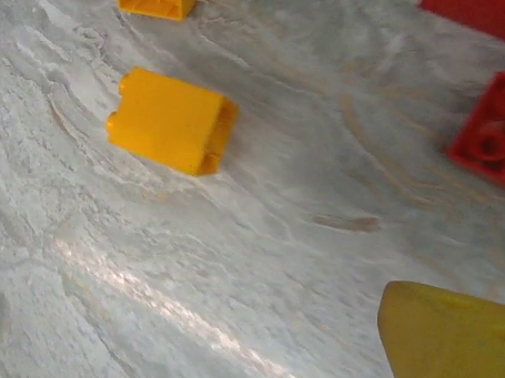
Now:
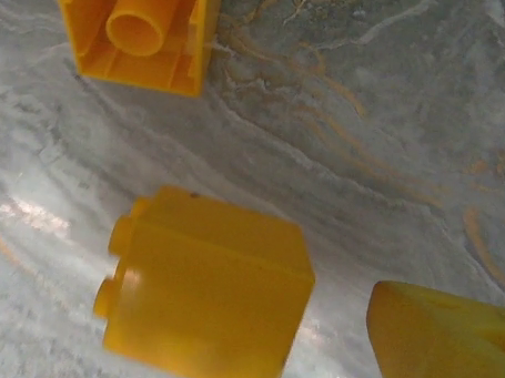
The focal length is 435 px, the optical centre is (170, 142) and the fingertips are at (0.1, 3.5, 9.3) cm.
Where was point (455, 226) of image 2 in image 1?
[335, 107]
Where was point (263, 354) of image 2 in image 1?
[190, 139]
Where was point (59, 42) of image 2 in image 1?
out of view
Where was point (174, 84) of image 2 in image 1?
[169, 14]
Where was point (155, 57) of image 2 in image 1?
[162, 0]
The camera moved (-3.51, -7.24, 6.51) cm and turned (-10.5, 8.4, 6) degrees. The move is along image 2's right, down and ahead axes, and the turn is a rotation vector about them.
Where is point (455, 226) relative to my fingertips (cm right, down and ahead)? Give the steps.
Same point in image 1: (335, 107)
Lens distortion: small
Corrected for the turn = (335, 107) rotated by (10.5, -8.4, -6) degrees = (261, 14)
Disparity in y = 14 - 226 = -212 px
Pixels from centre = 14 - 142 = -128 px
Depth = (focal length * move down - pixels from centre * move ahead) / disparity = (435 * (-7.24) - (-128) * 6.51) / (-212) = (-3149.4 - (-833.28)) / (-212) = -2316.12 / (-212) = 10.9 cm
Right of the camera = (x - centre x) * depth / focal length = (455 - 170) * 10.9 / 435 = 7.1 cm
Down from the camera = (y - centre y) * depth / focal length = (226 - 142) * 10.9 / 435 = 2.1 cm
From the fingertips = (right, down, depth) - fingertips = (7.1, 2.1, 10.9) - (0.1, 3.5, 9.3) = (7.0, -1.4, 1.6) cm
Between the fingers? no
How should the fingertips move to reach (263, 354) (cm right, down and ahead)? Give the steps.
Same point in image 1: (190, 139)
Lens distortion: small
Corrected for the turn = (190, 139) rotated by (10.5, -8.4, -6) degrees = (121, 59)
Disparity in y = 59 - 354 = -295 px
Pixels from centre = 59 - 142 = -83 px
Depth = (focal length * move down - pixels from centre * move ahead) / disparity = (435 * (-7.24) - (-83) * 6.51) / (-295) = (-3149.4 - (-540.33)) / (-295) = -2609.07 / (-295) = 8.8 cm
Right of the camera = (x - centre x) * depth / focal length = (263 - 170) * 8.8 / 435 = 1.9 cm
Down from the camera = (y - centre y) * depth / focal length = (354 - 142) * 8.8 / 435 = 4.3 cm
From the fingertips = (right, down, depth) - fingertips = (1.9, 4.3, 8.8) - (0.1, 3.5, 9.3) = (1.8, 0.8, -0.5) cm
Between the fingers? yes
